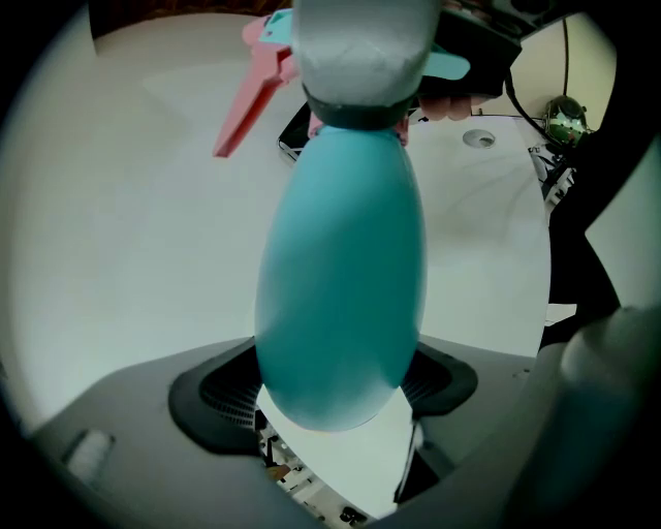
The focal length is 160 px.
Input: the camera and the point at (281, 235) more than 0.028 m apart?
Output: Yes
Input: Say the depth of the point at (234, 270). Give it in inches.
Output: Around 38.7 in
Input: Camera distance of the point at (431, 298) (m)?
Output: Around 0.179 m
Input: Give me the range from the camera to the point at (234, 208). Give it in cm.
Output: Around 91.5 cm
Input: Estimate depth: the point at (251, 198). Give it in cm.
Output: Around 98.2 cm
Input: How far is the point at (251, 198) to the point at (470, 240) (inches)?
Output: Around 46.1 in
